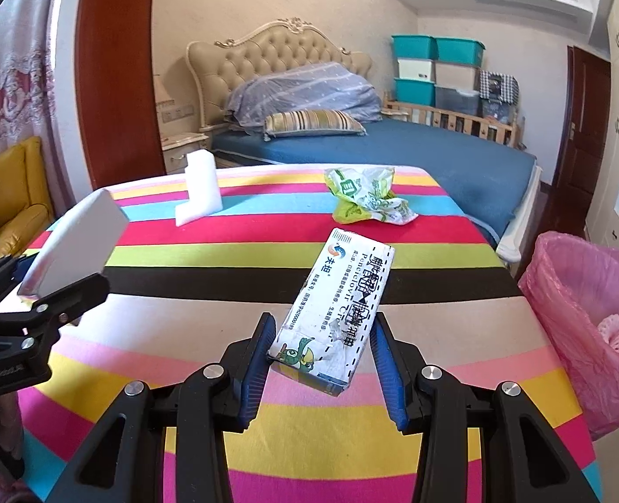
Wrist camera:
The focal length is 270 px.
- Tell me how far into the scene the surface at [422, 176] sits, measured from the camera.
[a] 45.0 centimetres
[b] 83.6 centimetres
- a
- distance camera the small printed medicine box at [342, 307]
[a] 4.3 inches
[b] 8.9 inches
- a
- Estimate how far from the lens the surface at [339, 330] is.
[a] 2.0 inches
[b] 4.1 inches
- b
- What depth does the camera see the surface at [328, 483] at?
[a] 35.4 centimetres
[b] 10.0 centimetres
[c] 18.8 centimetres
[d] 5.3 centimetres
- b
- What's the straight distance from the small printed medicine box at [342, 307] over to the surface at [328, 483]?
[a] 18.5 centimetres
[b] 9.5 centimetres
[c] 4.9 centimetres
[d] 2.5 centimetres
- b
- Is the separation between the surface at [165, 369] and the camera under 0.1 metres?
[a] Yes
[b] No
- b
